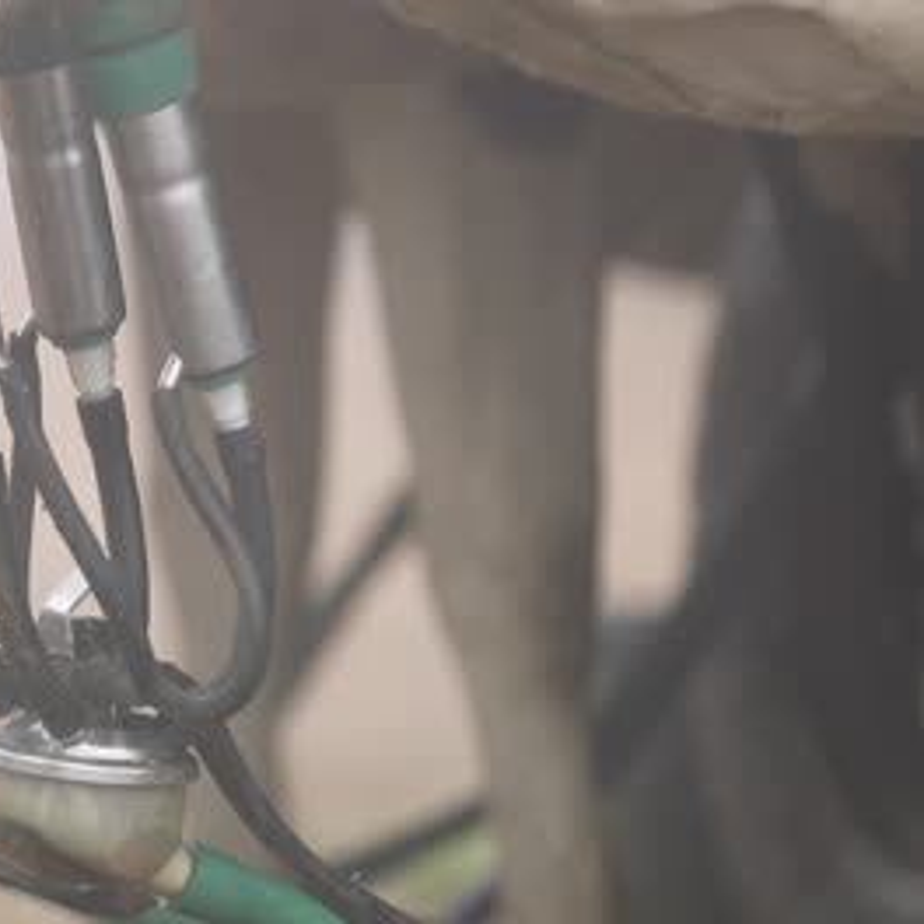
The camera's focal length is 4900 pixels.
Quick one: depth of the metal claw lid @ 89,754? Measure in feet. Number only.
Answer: 8.2
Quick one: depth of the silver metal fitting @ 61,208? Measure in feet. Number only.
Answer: 8.1
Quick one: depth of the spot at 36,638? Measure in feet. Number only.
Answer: 8.2
